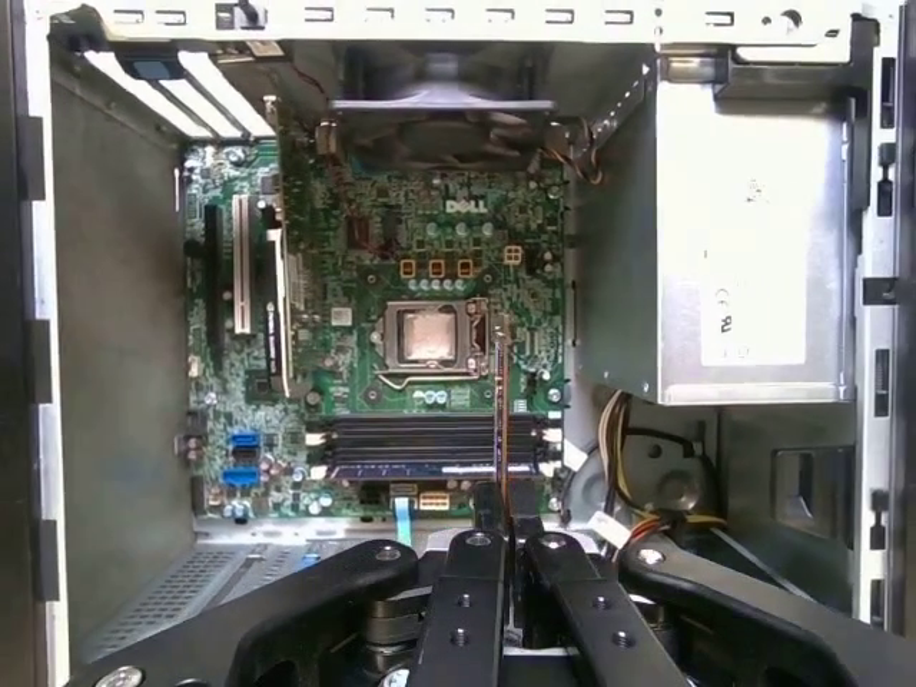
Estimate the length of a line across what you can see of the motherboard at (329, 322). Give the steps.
Physical size ≈ 24.3 cm
Edge pixels: (190, 322), (563, 324)
Size in pixels = sqrt((563 - 190)^2 + (324 - 322)^2) = 373 px
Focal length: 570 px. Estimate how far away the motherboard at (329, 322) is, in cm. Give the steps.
Depth = focal length * physical size / size in pixels = 570 * 24.3 / 373 = 37.1 cm
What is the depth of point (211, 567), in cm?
34.6
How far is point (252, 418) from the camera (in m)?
0.37
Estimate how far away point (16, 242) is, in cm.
20.8
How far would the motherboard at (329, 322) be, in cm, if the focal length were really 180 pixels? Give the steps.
Depth = focal length * physical size / size in pixels = 180 * 24.3 / 373 = 11.7 cm
